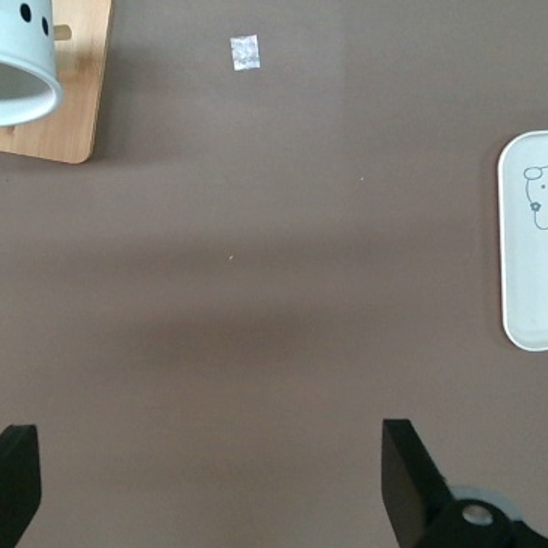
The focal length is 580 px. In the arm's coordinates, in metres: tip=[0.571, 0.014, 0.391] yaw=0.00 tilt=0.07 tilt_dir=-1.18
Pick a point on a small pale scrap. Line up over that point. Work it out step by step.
Small pale scrap: at (243, 47)
Where the gripper would land: (228, 215)
Offset right in the image ≈ 0.019 m
Offset up in the image ≈ 0.157 m
Image right, in the arm's axes = (cos(yaw), sin(yaw)) = (cos(0.00), sin(0.00)) = (1.000, 0.000)
Image up, in the arm's axes = (-sin(yaw), cos(yaw)) = (0.000, 1.000)
Move = offset right × image right + offset up × image up = 0.019 × (1.000, 0.000) + 0.157 × (0.000, 1.000) = (0.019, 0.157) m
New position = tip + move = (0.571, 0.014) + (0.019, 0.157) = (0.590, 0.171) m
Length of the move = √(0.019² + 0.157²) = 0.158 m
Lined up to begin with (within 0.02 m)? 0.158 ≥ 0.02, so no
